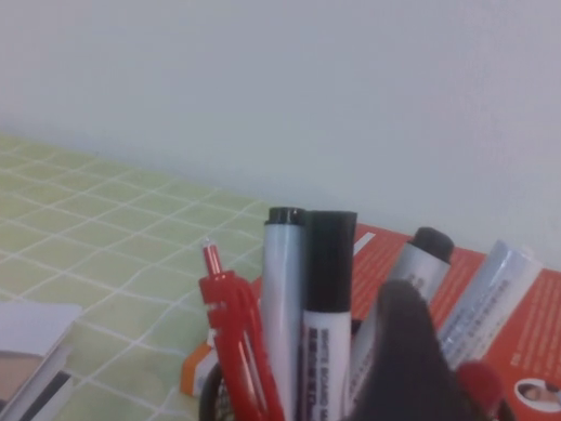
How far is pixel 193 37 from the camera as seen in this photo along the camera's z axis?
2.075 ft

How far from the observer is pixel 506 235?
54.2cm

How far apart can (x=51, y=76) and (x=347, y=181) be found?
0.371 m

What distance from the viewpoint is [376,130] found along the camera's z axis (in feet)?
1.870

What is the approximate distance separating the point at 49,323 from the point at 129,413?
69 mm

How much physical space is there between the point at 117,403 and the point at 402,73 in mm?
349

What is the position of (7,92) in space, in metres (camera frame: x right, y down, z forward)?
(-0.326, -0.141, 0.782)

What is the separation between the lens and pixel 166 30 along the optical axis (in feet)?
2.117

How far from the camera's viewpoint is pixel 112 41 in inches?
26.88

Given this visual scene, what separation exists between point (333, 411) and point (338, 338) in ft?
0.072

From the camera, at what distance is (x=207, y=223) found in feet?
1.866

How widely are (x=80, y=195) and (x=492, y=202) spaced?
369 mm

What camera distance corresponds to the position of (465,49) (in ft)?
1.688

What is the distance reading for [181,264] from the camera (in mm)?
492

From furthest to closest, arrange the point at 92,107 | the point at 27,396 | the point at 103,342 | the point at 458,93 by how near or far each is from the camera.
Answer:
the point at 92,107 → the point at 458,93 → the point at 103,342 → the point at 27,396

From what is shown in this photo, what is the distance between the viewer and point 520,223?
0.534m

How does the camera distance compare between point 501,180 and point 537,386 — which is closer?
point 537,386

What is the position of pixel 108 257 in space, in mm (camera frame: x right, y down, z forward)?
(-130, 35, 497)

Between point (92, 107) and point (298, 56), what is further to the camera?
point (92, 107)

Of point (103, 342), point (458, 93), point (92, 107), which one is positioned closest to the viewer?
point (103, 342)

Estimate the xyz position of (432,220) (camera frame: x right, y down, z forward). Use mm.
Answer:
(132, 8, 569)

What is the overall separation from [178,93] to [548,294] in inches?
16.09

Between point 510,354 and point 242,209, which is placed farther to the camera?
point 242,209
